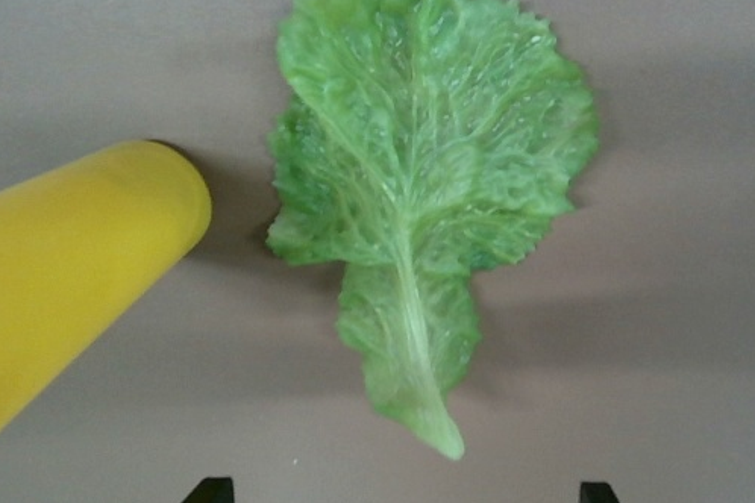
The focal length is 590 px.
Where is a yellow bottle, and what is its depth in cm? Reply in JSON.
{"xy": [61, 279], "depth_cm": 14.8}
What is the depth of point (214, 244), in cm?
24.3
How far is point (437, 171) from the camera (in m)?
0.205
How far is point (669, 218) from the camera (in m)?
0.229
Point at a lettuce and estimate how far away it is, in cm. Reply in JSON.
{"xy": [425, 234], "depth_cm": 21.8}
